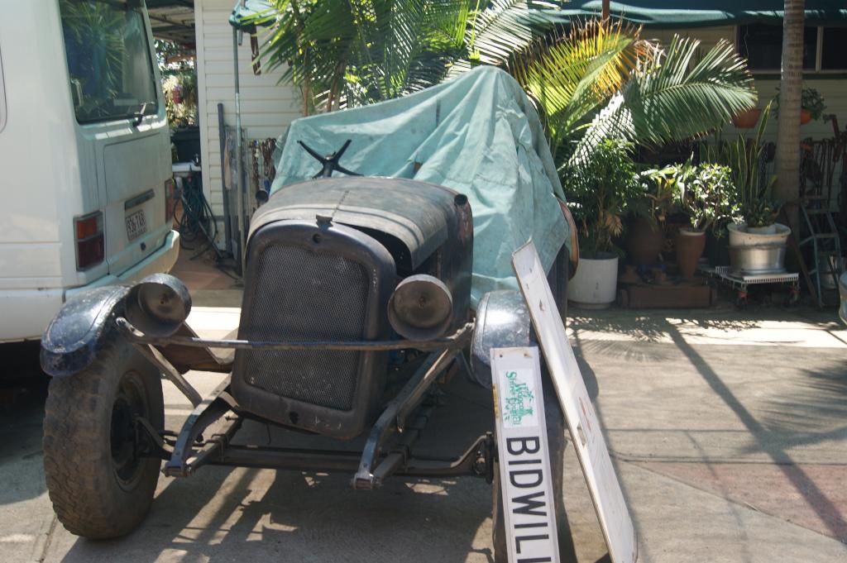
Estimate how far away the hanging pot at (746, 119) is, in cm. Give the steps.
Edge pixels: (732, 122), (760, 111)
Physical span ≈ 32.0 cm
Span in pixels = √((760 - 732)² + (122 - 111)²) = 30 px
Focal length ≈ 910 px
Distance from the camera = focal length × physical span / span in pixels = 910 × 32.0 / 30 = 970.7 cm
